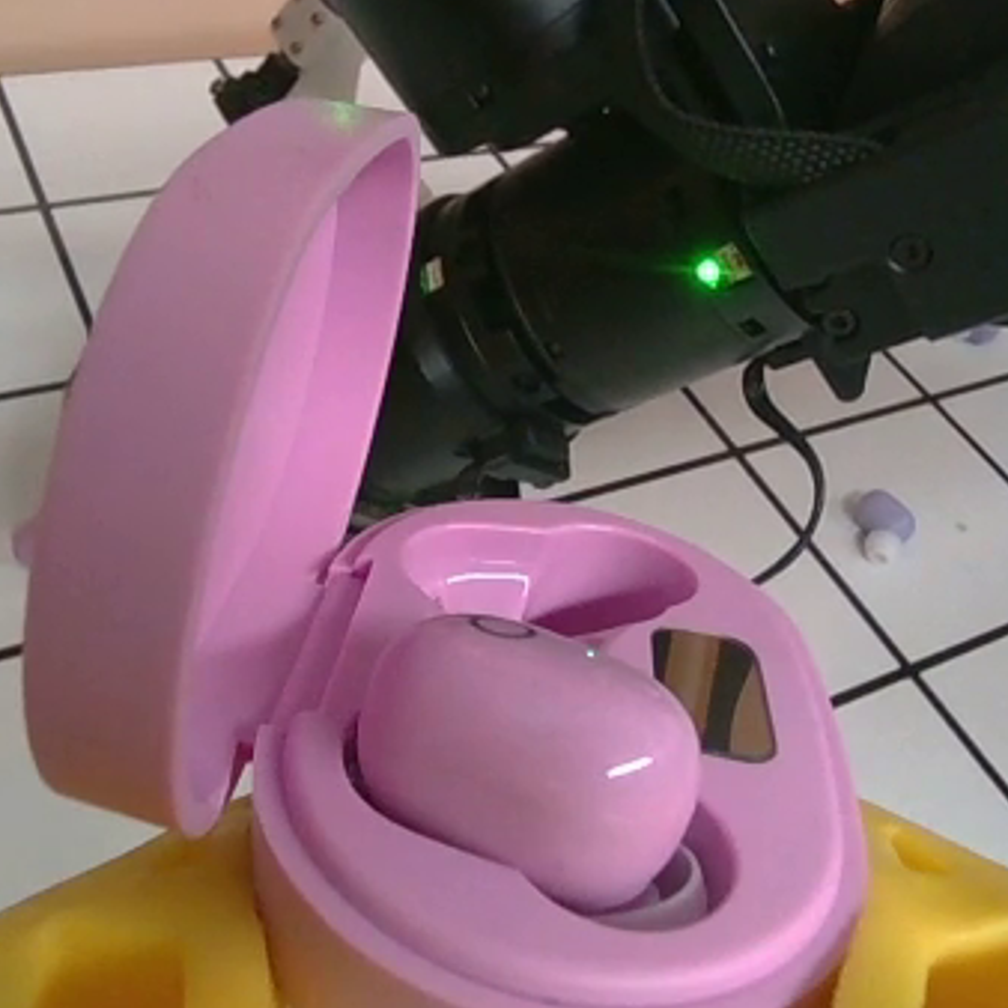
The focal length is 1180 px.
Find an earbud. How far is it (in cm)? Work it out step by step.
Position in the image: (517, 764)
Endpoints: (375, 673), (688, 827)
Apparent size = √((688 - 375)² + (827 - 673)²) = 349 px
True size ≈ 2.0 cm
Depth = focal length × true size / apparent size = 1180 × 2.0 / 349 = 6.8 cm
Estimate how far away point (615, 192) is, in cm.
21.4
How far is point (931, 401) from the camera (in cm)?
47.6
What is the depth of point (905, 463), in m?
0.446
